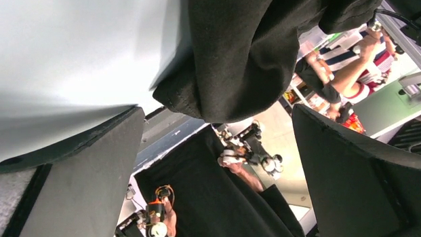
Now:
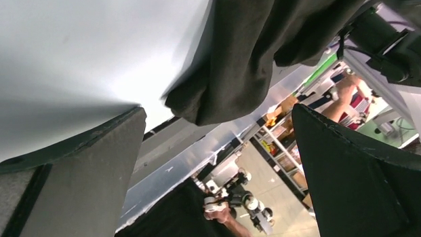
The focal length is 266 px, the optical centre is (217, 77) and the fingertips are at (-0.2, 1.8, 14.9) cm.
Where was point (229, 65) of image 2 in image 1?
[218, 70]
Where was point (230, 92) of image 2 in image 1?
[227, 93]
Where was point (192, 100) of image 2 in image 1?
[178, 97]
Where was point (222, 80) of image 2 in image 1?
[212, 86]
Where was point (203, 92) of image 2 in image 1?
[192, 89]
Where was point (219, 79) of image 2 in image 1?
[207, 85]
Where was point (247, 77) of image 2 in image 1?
[252, 72]
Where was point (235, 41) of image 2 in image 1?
[218, 46]
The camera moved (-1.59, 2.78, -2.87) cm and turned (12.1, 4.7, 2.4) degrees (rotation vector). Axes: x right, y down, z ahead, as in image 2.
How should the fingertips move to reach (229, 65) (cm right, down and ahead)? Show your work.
Match in image 1: (218, 70)
Lens distortion: small
Corrected for the turn = (218, 70) rotated by (-12.1, -4.7, -2.4) degrees = (197, 127)
Shift in y = 127 − 65 = 62 px
Pixels from centre = 127 − 77 = 50 px
Depth = (focal length × move down − pixels from centre × move ahead) ÷ shift = (266 × 2.78 − 50 × (-2.87)) ÷ 62 = (739.48 − (-143.5)) ÷ 62 = 882.98 ÷ 62 = 14.2 cm
Right of the camera = (x − centre x) × depth ÷ focal length = (229 − 217) × 14.2 ÷ 266 = 0.6 cm
Down from the camera = (y − centre y) × depth ÷ focal length = (65 − 77) × 14.2 ÷ 266 = -0.6 cm
Offset = (right, down, depth) − fingertips = (0.6, -0.6, 14.2) − (-0.2, 1.8, 14.9) = (0.8, -2.4, -0.7) cm
Between the fingers? no
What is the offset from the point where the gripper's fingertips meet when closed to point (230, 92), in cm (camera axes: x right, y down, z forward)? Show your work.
Match in image 1: (227, 93)
Lens distortion: small
Corrected for the turn = (227, 93) rotated by (-12.1, -4.7, -2.4) degrees = (207, 151)
Shift in y = 151 − 92 = 59 px
Pixels from centre = 151 − 77 = 74 px
Depth = (focal length × move down − pixels from centre × move ahead) ÷ shift = (266 × 2.78 − 74 × (-2.87)) ÷ 59 = (739.48 − (-212.38)) ÷ 59 = 951.86 ÷ 59 = 16.1 cm
Right of the camera = (x − centre x) × depth ÷ focal length = (230 − 217) × 16.1 ÷ 266 = 0.8 cm
Down from the camera = (y − centre y) × depth ÷ focal length = (92 − 77) × 16.1 ÷ 266 = 0.9 cm
Offset = (right, down, depth) − fingertips = (0.8, 0.9, 16.1) − (-0.2, 1.8, 14.9) = (1.0, -0.9, 1.2) cm
Between the fingers? maybe
